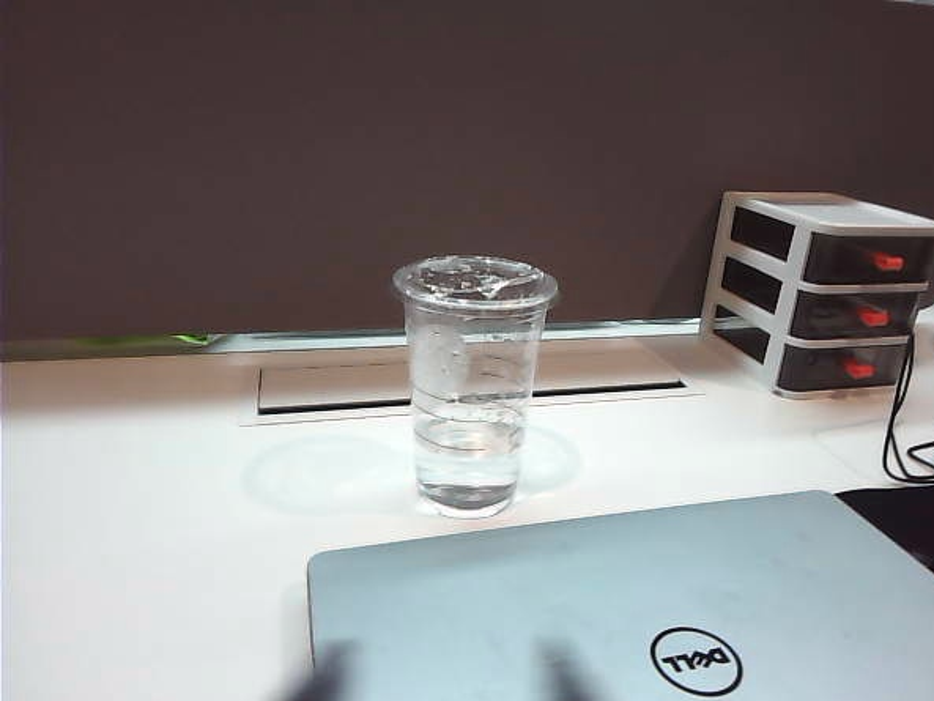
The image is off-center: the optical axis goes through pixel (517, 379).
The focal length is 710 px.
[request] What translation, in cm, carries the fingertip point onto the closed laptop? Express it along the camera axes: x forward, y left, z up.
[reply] [23.9, -8.4, -8.0]
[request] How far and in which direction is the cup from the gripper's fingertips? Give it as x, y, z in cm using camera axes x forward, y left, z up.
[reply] [30.6, 1.5, 3.4]
